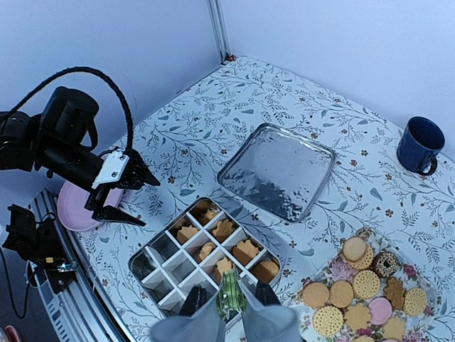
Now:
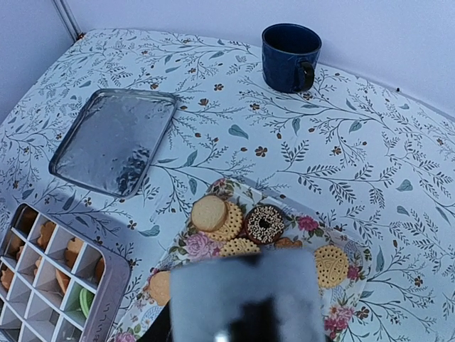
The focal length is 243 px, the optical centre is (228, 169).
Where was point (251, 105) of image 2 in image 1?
[386, 175]
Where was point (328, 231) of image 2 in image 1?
[420, 279]
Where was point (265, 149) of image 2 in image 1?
[392, 212]
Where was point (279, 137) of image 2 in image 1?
[401, 205]
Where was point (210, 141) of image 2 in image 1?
[356, 196]
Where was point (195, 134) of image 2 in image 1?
[347, 187]
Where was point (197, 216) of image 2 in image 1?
[347, 249]
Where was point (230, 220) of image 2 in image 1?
[366, 257]
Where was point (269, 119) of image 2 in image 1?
[396, 189]
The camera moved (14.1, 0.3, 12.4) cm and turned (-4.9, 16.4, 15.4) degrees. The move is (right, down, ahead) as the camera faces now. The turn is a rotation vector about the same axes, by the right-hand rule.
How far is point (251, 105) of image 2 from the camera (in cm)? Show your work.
Match in image 1: (386, 175)
Lens distortion: too large to triangulate
Depth ≈ 36.2 cm
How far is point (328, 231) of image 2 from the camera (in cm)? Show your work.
Match in image 1: (420, 279)
Lens distortion: too large to triangulate
Depth ≈ 25.2 cm
